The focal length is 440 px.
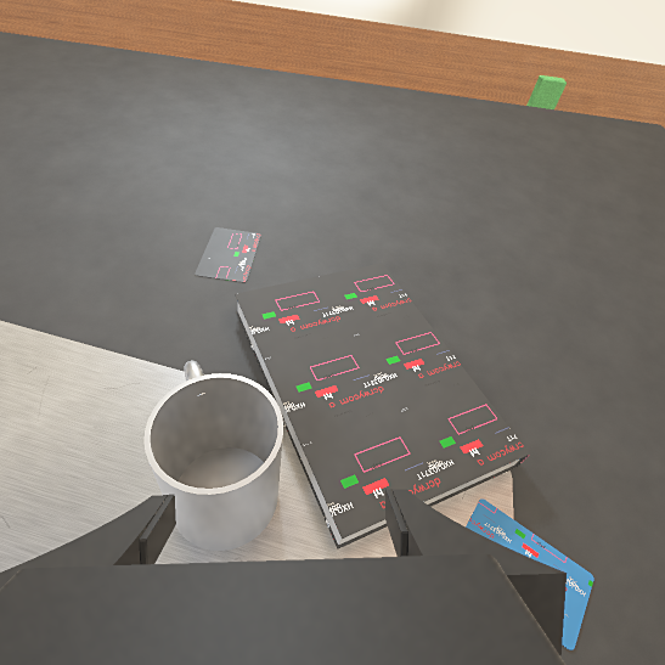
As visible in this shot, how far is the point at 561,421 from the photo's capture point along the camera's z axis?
390mm

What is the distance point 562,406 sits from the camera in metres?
0.40

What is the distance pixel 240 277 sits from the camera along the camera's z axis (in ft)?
1.51

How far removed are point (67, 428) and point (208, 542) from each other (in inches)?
5.72

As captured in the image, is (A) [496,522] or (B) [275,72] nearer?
(A) [496,522]

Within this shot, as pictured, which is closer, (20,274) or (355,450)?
(355,450)

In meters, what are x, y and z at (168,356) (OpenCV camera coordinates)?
(-0.143, 0.021, 0.385)

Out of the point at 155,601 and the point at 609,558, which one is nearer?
the point at 155,601

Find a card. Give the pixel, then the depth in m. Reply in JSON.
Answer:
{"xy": [229, 255], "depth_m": 0.483}

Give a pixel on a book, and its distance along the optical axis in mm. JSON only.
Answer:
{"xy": [371, 396], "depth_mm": 355}

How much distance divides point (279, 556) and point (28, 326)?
0.29 metres

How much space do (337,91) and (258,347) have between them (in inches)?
26.06

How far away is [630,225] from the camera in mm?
635

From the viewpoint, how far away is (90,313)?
407mm

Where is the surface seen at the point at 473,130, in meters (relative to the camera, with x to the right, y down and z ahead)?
(0.251, -0.360, 0.793)

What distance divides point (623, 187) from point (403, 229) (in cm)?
41.8

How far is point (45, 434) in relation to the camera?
1.065 ft

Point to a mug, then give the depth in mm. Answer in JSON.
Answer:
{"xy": [217, 452], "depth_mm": 327}

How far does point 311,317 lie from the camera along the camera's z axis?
405 mm

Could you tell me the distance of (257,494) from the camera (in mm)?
244
